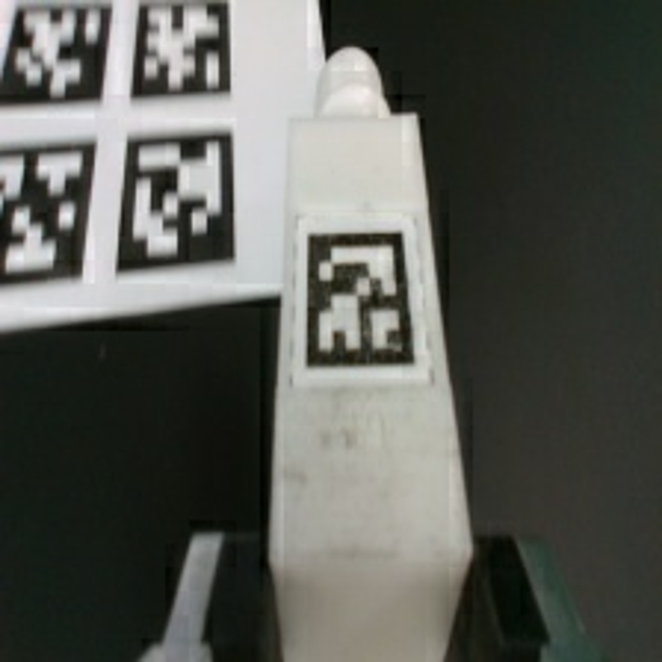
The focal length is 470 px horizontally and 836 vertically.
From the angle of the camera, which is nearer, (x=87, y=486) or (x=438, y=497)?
(x=438, y=497)

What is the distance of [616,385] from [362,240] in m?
0.152

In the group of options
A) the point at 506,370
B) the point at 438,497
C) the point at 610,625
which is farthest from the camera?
the point at 506,370

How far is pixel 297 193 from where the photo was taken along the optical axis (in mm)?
97

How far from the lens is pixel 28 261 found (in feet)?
0.624

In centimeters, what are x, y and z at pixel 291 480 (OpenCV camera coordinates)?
(-0.7, 1.4, 7.4)

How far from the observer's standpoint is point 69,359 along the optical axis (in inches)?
6.99

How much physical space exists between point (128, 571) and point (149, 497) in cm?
1.5

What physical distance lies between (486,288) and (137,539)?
149 mm

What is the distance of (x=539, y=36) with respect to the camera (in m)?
0.271

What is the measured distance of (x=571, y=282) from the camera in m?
0.210

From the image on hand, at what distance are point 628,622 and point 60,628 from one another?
0.189 m

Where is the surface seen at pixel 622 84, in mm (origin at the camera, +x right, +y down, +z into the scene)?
(160, -76, 262)

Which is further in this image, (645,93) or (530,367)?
(645,93)

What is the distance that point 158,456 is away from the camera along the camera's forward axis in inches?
6.60

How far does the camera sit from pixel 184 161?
215mm

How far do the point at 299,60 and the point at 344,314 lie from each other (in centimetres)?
18.1

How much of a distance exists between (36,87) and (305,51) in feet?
0.429

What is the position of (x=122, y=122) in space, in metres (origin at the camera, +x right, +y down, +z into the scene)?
(-0.100, -0.054, 0.220)

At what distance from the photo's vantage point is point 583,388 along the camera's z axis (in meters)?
0.192

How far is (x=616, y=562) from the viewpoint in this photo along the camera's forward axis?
0.553 feet

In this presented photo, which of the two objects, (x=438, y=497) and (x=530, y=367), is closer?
(x=438, y=497)

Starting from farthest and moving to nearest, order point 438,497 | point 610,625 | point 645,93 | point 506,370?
point 645,93 → point 506,370 → point 610,625 → point 438,497
